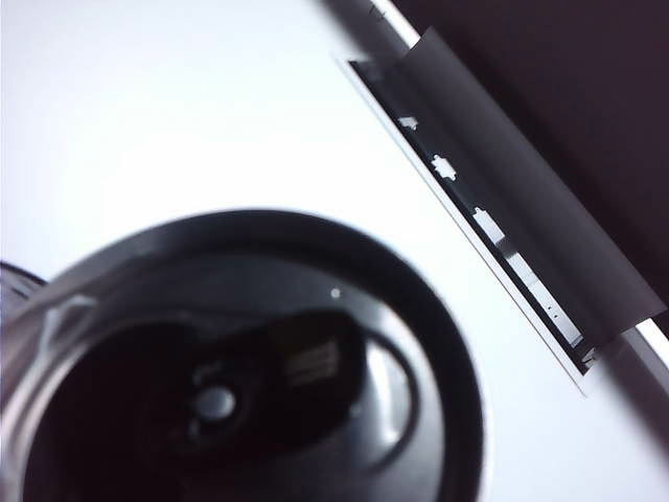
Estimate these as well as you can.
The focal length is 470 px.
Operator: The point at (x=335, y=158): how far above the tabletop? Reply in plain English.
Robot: The point at (x=335, y=158) is 0.000 metres above the tabletop.
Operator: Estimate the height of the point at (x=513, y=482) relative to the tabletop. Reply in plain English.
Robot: The point at (x=513, y=482) is 0.000 metres above the tabletop.
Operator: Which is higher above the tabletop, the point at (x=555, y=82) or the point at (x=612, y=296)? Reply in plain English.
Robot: The one that's higher is the point at (x=555, y=82).
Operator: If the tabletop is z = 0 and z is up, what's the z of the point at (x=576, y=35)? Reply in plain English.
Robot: Measured up from the tabletop, the point at (x=576, y=35) is at 0.140 metres.
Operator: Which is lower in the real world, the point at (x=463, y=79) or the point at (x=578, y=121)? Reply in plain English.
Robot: Of the point at (x=463, y=79) and the point at (x=578, y=121), the point at (x=463, y=79) is lower.
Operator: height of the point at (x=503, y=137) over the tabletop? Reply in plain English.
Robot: Relative to the tabletop, the height of the point at (x=503, y=137) is 0.041 metres.
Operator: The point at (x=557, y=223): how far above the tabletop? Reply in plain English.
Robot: The point at (x=557, y=223) is 0.029 metres above the tabletop.
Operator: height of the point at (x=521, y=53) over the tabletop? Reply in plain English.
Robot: Measured up from the tabletop, the point at (x=521, y=53) is at 0.095 metres.
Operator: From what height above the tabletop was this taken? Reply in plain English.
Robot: The lens's height over the tabletop is 0.228 metres.
